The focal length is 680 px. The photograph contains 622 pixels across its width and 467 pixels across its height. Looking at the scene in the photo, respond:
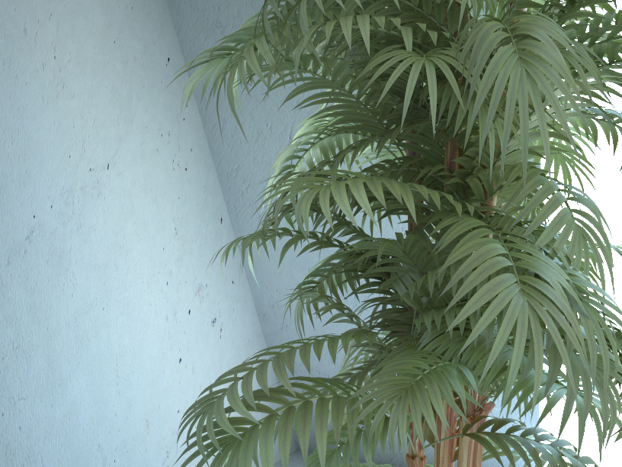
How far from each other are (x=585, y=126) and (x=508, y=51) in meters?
0.60

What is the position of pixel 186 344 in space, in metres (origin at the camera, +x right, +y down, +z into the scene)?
(-0.43, 0.38, 2.31)

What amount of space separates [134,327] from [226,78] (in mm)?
846

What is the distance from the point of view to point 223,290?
8.32 feet

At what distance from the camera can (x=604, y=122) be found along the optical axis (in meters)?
1.20

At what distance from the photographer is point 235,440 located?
86cm

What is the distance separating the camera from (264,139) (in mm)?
2301

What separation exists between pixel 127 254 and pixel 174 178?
33 centimetres

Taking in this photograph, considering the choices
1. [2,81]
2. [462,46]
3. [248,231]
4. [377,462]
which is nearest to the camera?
[462,46]

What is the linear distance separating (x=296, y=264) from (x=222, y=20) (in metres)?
0.93

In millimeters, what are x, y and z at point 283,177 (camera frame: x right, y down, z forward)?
(-47, -98, 1183)

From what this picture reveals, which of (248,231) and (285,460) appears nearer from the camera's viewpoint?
(285,460)

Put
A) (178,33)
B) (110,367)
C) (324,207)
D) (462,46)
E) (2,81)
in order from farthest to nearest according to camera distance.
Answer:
(178,33), (110,367), (2,81), (462,46), (324,207)

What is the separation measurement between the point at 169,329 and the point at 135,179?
1.69ft

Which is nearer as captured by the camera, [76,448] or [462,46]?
[462,46]

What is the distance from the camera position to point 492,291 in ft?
2.29

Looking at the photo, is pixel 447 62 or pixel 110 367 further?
pixel 110 367

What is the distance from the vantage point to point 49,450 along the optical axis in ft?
5.69

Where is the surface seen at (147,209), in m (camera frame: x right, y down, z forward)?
(-0.50, -0.07, 2.08)

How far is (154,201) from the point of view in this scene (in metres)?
2.11

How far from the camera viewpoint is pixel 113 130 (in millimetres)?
1924

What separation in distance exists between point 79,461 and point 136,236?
2.12 ft

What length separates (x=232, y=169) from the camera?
7.94ft
